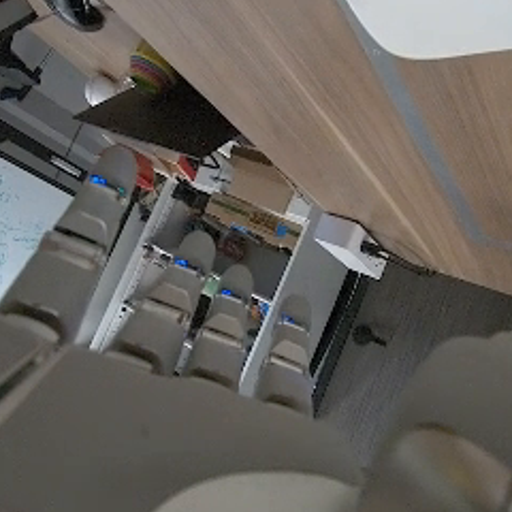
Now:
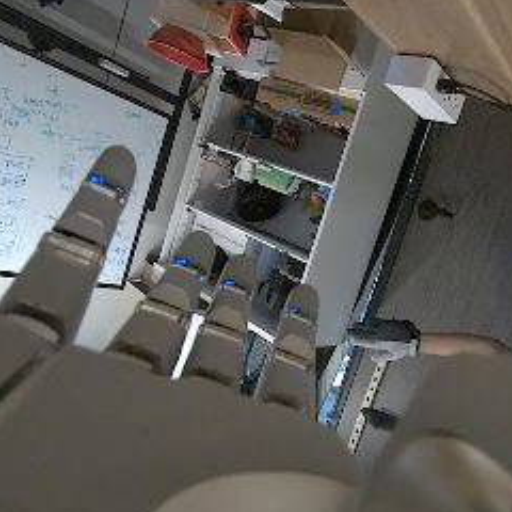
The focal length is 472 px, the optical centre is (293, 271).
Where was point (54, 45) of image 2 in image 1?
[6, 138]
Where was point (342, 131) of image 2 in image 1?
[286, 251]
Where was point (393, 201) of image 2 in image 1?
[327, 332]
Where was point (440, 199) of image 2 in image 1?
[374, 326]
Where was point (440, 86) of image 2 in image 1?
[364, 248]
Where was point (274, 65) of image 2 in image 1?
[225, 182]
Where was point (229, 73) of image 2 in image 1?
[182, 182]
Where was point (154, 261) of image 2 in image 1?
hidden
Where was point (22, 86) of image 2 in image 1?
out of view
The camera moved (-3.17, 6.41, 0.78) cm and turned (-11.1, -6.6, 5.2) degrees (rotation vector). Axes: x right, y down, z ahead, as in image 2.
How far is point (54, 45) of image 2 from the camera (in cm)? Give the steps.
In image 1: (6, 138)
Lens distortion: small, but non-square pixels can throw off triangulation
Depth by eye ~ 174.6 cm
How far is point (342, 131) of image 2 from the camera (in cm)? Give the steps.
In image 1: (286, 251)
Lens distortion: small, but non-square pixels can throw off triangulation
Depth by eye ~ 215.3 cm
